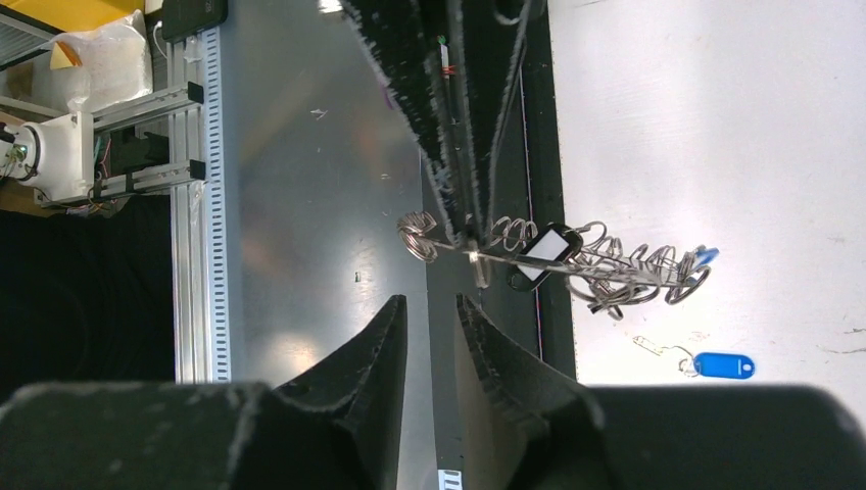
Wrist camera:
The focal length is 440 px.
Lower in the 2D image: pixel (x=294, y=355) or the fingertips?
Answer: pixel (x=294, y=355)
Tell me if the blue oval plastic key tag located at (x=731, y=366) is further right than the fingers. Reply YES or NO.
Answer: YES
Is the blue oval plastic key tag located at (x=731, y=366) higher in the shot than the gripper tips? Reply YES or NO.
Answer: NO
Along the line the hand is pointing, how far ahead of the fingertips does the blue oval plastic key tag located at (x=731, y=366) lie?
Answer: 0.093 meters
